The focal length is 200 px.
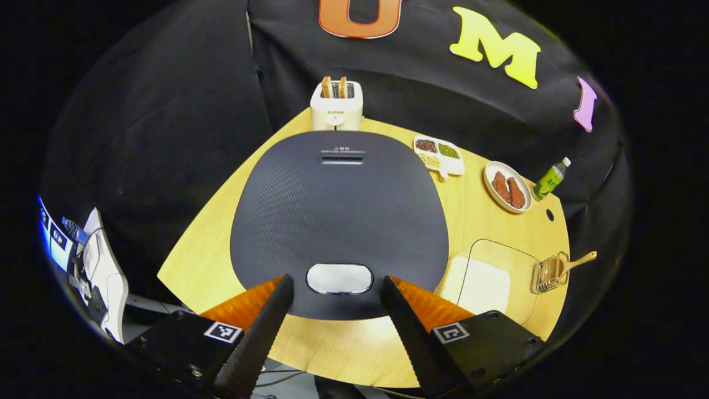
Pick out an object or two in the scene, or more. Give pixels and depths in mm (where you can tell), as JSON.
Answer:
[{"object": "pale oval button", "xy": [339, 278]}, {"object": "desk", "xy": [333, 348], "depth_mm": 229}]

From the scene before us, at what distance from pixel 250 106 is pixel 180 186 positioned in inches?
18.62

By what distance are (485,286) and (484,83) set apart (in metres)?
0.67

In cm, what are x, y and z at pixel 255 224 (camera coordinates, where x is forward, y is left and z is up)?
(15.5, 8.6, -2.5)

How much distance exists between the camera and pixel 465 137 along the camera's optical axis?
0.63 m

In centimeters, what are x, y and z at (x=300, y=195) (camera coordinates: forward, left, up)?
(17.6, 4.9, 0.4)

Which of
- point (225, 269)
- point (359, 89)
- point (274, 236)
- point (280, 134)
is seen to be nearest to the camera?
point (274, 236)

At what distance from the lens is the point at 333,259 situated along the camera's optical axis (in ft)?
0.49

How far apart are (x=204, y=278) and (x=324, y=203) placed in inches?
13.09

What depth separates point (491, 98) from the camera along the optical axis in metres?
0.47

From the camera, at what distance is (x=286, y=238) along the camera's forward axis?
0.15 meters

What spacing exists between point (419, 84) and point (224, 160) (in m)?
0.83

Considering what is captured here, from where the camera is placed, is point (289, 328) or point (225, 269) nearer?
point (289, 328)

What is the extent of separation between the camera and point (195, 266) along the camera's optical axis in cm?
28.8

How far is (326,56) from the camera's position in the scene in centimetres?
51.6

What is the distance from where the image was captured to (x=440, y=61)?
437mm

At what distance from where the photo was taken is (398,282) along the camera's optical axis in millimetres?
131

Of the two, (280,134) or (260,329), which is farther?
(280,134)
